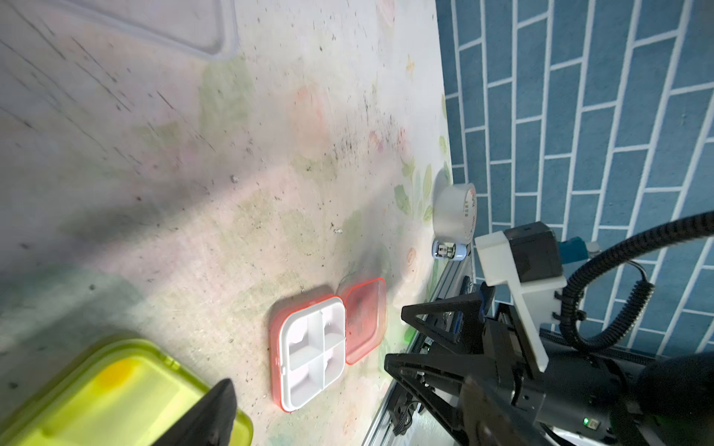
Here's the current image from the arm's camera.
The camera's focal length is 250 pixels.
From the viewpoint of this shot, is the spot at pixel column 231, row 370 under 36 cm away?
Yes
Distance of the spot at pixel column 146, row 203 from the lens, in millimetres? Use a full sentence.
Relative to the camera, the spot at pixel column 146, row 203 sits at a depth of 115 mm.
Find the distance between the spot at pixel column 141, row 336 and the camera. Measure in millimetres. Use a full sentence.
The depth of the spot at pixel column 141, row 336 is 116 mm.
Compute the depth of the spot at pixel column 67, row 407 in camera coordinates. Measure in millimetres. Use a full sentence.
From the lens, the spot at pixel column 67, row 407 is about 87 mm away.
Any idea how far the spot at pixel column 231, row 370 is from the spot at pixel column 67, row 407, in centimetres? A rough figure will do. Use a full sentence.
The Euclidean distance from the spot at pixel column 231, row 370 to the spot at pixel column 67, row 407 measures 7 cm.
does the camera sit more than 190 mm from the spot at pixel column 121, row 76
No
